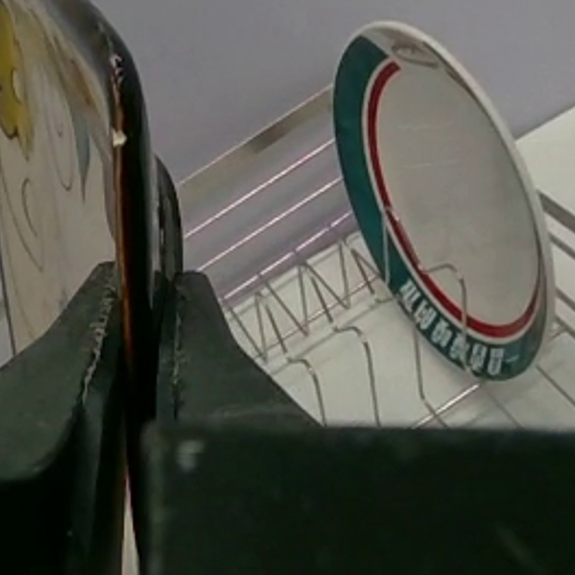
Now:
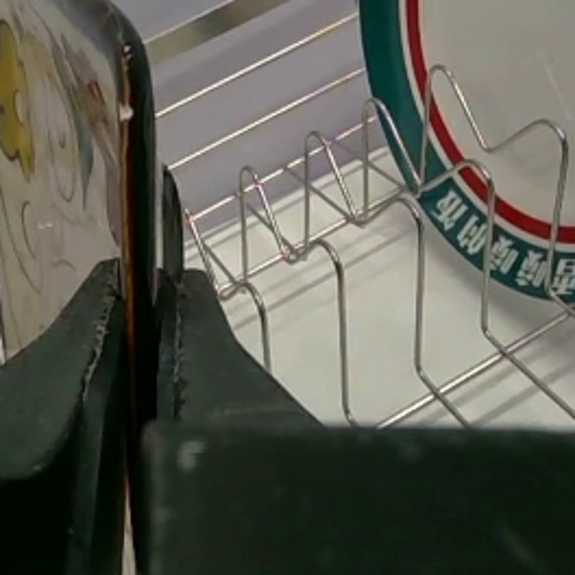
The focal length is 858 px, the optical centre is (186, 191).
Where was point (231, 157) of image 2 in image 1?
[250, 253]
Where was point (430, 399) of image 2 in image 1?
hidden
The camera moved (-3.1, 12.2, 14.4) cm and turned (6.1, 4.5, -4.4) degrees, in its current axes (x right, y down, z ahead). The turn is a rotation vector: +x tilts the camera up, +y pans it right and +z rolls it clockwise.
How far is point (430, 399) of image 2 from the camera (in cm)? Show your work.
Match in image 1: hidden, so can't triangulate
Depth: about 32.9 cm
